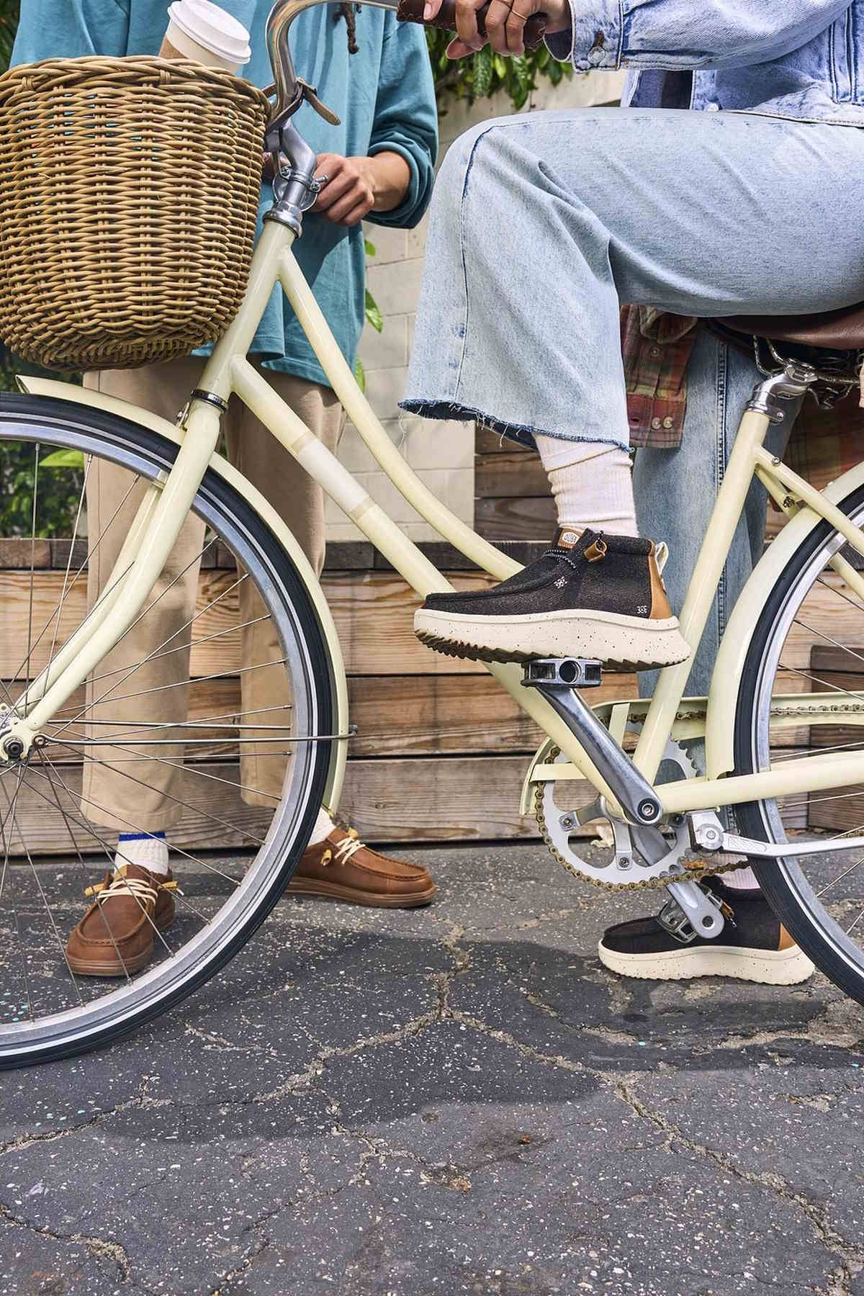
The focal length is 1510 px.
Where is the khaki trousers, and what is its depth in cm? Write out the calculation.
Location: (175, 603)
Edges: (147, 829), (264, 369)
Apparent size = √((264 - 147)² + (829 - 369)²) = 475 px
True size ≈ 54.3 cm
Depth = focal length · true size / apparent size = 1510 · 54.3 / 475 = 172.6 cm
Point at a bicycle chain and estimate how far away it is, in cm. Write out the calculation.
Location: (617, 887)
Edges: (534, 814), (744, 866)
Apparent size = √((744 - 534)² + (866 - 814)²) = 216 px
True size ≈ 22.4 cm
Depth = focal length · true size / apparent size = 1510 · 22.4 / 216 = 156.6 cm
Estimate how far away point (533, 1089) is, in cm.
144.7
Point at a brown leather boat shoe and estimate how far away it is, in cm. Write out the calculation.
Location: (361, 875)
Edges: (301, 862), (437, 889)
Apparent size = √((437 - 301)² + (889 - 862)²) = 139 px
True size ≈ 17.6 cm
Depth = focal length · true size / apparent size = 1510 · 17.6 / 139 = 191.2 cm
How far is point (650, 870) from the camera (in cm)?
154.2
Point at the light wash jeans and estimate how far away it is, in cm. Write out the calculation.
Location: (696, 492)
Edges: (688, 693), (716, 336)
Apparent size = √((716 - 688)² + (693 - 336)²) = 358 px
True size ≈ 39.6 cm
Depth = focal length · true size / apparent size = 1510 · 39.6 / 358 = 167.0 cm
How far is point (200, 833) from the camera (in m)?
2.081
